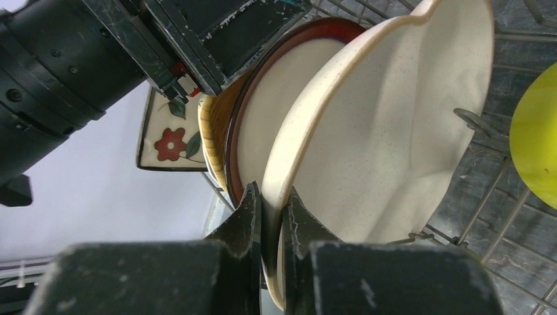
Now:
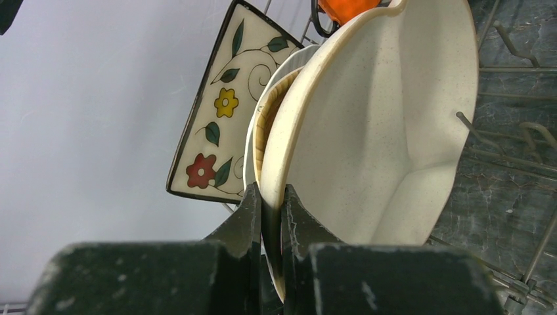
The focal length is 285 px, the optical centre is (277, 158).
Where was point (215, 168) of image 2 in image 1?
[185, 140]
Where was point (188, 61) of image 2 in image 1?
hidden
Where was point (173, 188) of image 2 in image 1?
[143, 163]
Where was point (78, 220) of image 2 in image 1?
[71, 185]
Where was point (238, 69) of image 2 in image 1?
hidden
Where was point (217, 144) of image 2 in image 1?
[183, 117]
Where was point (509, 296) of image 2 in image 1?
hidden
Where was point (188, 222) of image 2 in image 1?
[178, 180]
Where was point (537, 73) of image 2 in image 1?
[507, 34]
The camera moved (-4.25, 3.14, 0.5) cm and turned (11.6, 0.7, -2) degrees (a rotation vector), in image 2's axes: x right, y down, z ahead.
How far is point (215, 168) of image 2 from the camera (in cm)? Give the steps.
Match in image 1: (185, 140)
Lens distortion: small
Without the rotation = (185, 140) rotated by (-11.6, -0.7, 2) degrees = (180, 195)
Shift in x = 180 - 215 = -35 px
Pixels from centre = 180 - 277 = -97 px
Depth = (focal length · move right - pixels from centre · move ahead) / shift = (285 · (-4.25) - (-97) · 0.5) / (-35) = (-1211.25 - (-48.5)) / (-35) = -1162.75 / (-35) = 33.2 cm
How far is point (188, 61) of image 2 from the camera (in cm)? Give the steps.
Match in image 1: hidden, so can't triangulate
Estimated depth ≈ 50.5 cm
